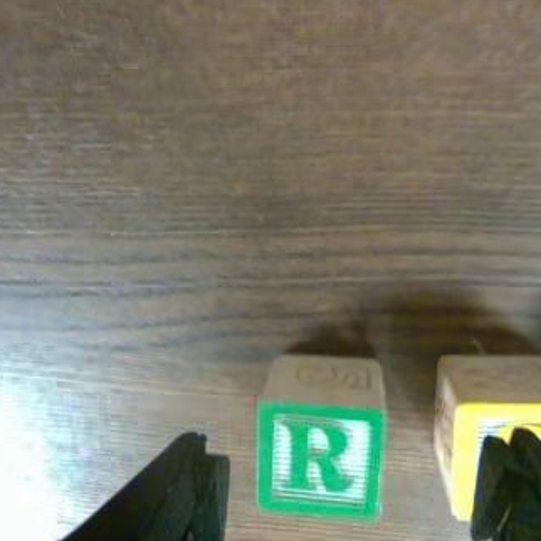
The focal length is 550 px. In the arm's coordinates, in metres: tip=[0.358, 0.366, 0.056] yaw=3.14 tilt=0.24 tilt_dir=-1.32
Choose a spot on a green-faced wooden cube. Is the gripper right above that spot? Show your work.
Green-faced wooden cube: pixel (323, 395)
Going straight down, the gripper lands at: (331, 377)
Offset right in the picture ~ -0.002 m
Offset up in the picture ~ -0.004 m
Picture right, in the arm's axes = (cos(yaw), sin(yaw)) = (cos(3.14), sin(3.14)) = (-1.000, 0.002)
Picture up, in the arm's axes = (-sin(yaw), cos(yaw)) = (-0.002, -1.000)
Move = offset right * picture right + offset up * picture up = -0.002 * (-1.000, 0.002) + (-0.004) * (-0.002, -1.000) = (0.002, 0.004) m
New position = tip + move = (0.358, 0.366) + (0.002, 0.004) = (0.360, 0.370) m
Length of the move = sqrt(0.002**2 + 0.004**2) = 0.004 m
Lined up (within 0.02 m)? 0.004 < 0.02, so yes
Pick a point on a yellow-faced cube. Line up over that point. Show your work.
Yellow-faced cube: pixel (503, 392)
Going straight down, the gripper lands at: (331, 377)
Offset right in the picture ~ 0.041 m
Offset up in the picture ~ -0.003 m
Picture right, in the arm's axes = (cos(yaw), sin(yaw)) = (cos(3.14), sin(3.14)) = (-1.000, 0.002)
Picture up, in the arm's axes = (-sin(yaw), cos(yaw)) = (-0.002, -1.000)
Move = offset right * picture right + offset up * picture up = 0.041 * (-1.000, 0.002) + (-0.003) * (-0.002, -1.000) = (-0.041, 0.003) m
New position = tip + move = (0.358, 0.366) + (-0.041, 0.003) = (0.317, 0.369) m
Length of the move = sqrt((-0.041)**2 + 0.003**2) = 0.041 m
Lined up already (within 0.02 m)? 0.041 >= 0.02, so no
